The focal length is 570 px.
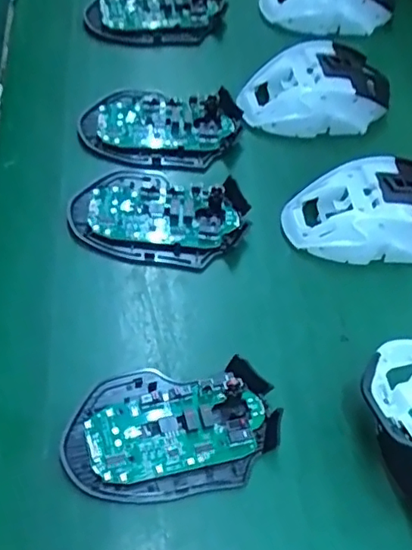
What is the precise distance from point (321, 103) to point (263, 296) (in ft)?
0.53

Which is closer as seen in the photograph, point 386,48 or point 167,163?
point 167,163

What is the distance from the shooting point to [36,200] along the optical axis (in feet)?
1.30

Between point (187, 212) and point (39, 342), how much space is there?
0.13 metres

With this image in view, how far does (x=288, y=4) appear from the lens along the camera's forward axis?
519mm

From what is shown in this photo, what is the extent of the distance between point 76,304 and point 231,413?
0.393 feet

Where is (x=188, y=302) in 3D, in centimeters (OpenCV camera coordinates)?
(-1.1, 1.8, 36.1)

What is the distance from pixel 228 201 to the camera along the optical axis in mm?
402

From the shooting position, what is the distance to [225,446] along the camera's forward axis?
299 millimetres

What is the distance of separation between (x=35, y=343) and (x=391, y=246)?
0.23m

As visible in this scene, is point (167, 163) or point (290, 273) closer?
point (290, 273)

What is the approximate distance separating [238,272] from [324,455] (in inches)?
5.00

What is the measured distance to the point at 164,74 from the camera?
495 millimetres

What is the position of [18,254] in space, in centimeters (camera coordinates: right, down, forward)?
(-12.4, -1.3, 37.7)

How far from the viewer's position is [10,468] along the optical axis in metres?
0.29

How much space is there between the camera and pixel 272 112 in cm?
44.8

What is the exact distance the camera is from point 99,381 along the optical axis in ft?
1.05

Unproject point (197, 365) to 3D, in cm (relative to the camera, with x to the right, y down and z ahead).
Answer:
(-0.5, 5.4, 33.8)

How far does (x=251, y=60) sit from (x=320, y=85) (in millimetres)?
103

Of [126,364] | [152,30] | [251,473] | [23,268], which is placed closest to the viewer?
[251,473]

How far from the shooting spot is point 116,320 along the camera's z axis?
347 millimetres

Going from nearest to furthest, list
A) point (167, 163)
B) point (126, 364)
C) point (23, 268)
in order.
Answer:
point (126, 364) < point (23, 268) < point (167, 163)

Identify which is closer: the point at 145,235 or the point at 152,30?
the point at 145,235
